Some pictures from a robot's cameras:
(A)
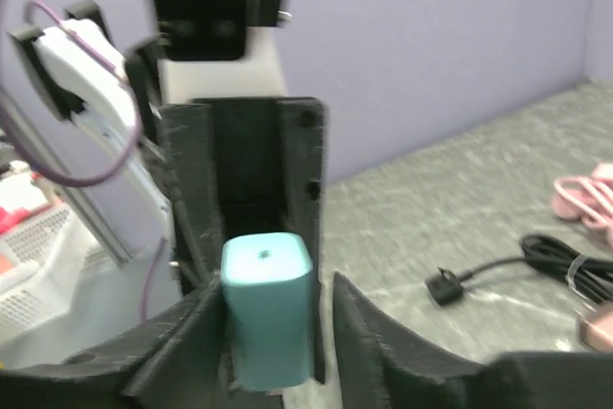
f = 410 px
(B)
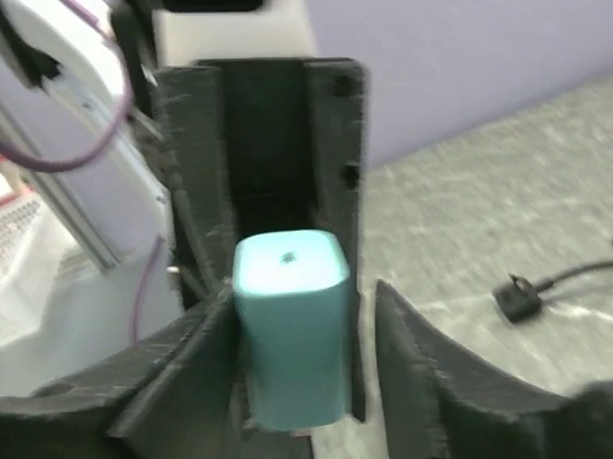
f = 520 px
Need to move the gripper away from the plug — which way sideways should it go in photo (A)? Left.
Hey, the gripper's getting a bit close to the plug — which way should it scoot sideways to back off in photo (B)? Left.
